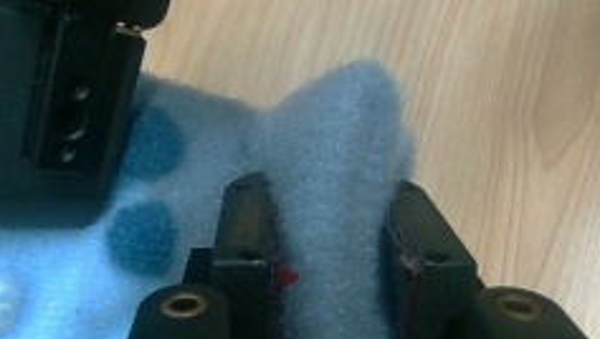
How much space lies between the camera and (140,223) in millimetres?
105

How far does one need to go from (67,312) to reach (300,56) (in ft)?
0.701

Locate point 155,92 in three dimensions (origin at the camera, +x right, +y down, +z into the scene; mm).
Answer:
(-28, -15, 107)

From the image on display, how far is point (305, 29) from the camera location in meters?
0.304

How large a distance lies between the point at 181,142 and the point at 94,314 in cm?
4.0

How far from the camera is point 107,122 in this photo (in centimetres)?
9.3

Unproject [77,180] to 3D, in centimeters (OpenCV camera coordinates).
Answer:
(-4.0, 0.2, 9.7)

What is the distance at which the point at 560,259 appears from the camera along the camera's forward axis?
0.218m

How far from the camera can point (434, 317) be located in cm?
6.8

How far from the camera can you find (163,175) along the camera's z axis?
0.340 ft

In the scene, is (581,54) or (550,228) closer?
(550,228)

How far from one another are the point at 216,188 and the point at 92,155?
24mm

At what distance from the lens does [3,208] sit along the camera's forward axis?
0.091 metres

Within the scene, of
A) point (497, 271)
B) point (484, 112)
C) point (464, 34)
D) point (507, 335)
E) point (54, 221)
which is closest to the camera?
point (507, 335)

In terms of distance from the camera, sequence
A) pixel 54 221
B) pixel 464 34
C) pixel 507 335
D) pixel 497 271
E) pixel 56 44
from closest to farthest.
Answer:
pixel 507 335 → pixel 56 44 → pixel 54 221 → pixel 497 271 → pixel 464 34

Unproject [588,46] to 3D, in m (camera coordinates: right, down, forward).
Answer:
(0.128, -0.054, 0.255)

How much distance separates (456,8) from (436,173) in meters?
0.091

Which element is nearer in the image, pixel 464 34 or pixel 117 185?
pixel 117 185

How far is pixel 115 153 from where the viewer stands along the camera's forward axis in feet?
0.324

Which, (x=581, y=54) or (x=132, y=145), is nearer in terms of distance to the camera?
(x=132, y=145)

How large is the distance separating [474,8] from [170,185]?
22.4 centimetres

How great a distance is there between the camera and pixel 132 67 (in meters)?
0.092
